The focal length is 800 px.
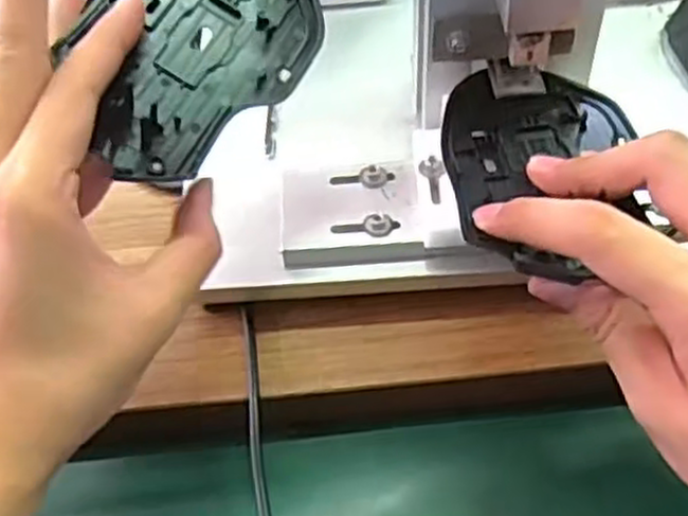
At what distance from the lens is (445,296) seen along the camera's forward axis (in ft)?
1.166

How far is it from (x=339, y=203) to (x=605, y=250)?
134 mm

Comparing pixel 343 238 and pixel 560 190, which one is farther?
pixel 343 238

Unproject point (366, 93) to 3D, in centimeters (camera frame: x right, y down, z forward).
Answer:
(1.1, -8.6, 42.9)

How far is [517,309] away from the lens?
339 millimetres

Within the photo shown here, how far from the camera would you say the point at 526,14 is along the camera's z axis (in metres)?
0.288

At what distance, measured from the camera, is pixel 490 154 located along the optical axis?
0.321 meters

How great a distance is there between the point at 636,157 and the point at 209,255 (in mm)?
147

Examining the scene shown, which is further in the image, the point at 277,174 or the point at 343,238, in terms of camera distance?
the point at 277,174

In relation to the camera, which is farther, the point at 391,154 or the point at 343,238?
the point at 391,154

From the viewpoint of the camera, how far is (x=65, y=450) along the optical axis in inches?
10.06

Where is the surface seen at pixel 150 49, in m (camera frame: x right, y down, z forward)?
(-0.070, -0.075, 0.291)

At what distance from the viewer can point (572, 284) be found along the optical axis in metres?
0.280

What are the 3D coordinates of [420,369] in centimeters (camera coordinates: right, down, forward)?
(3.2, 4.7, 33.8)

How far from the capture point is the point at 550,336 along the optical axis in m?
0.326

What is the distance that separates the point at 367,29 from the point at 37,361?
293 mm

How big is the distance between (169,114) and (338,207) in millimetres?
96

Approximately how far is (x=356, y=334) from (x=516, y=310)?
68mm

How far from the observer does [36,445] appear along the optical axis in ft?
0.799

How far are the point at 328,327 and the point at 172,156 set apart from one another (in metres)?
0.114

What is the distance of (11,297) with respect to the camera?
0.237 meters

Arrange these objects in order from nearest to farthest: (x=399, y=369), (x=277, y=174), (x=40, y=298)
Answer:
(x=40, y=298) < (x=399, y=369) < (x=277, y=174)

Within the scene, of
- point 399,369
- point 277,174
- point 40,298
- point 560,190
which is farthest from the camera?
point 277,174
